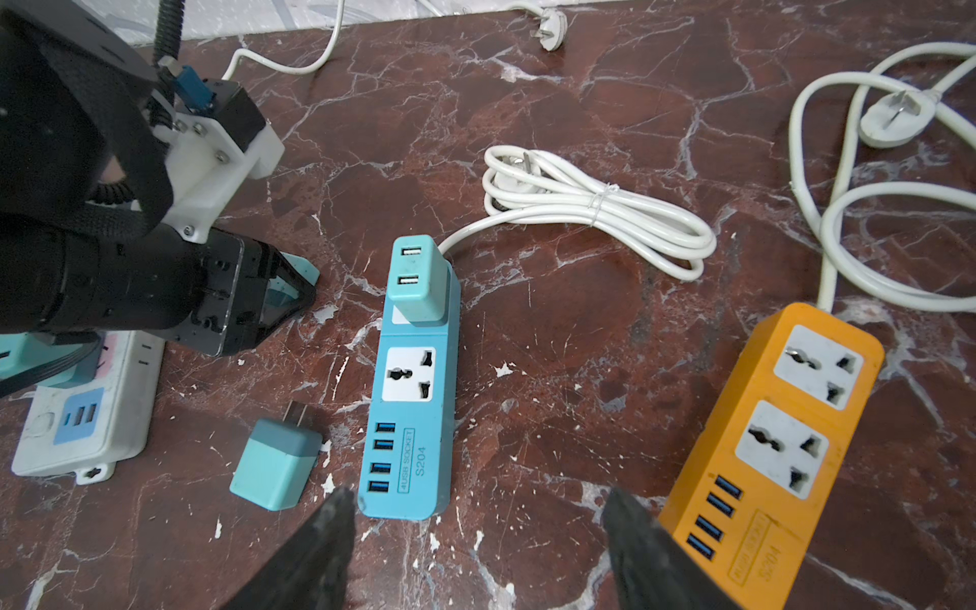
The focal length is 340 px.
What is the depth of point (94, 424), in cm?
25.2
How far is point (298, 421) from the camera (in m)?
0.261
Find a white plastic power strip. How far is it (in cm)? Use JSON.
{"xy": [127, 401], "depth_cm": 26.4}
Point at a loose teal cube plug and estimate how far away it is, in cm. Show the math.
Position in the image: (273, 467)
Opposite edges: (244, 451), (309, 477)
Size in the image = √((309 - 244)² + (477 - 451)²) = 70 px
Real size ≈ 4.6 cm
Distance from the camera = focal length × real size / size in the image = 340 × 4.6 / 70 = 22.3 cm
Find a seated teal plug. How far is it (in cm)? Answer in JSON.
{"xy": [416, 280], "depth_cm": 20.0}
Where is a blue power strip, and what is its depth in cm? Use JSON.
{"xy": [416, 410], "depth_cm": 21.8}
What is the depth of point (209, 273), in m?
0.202
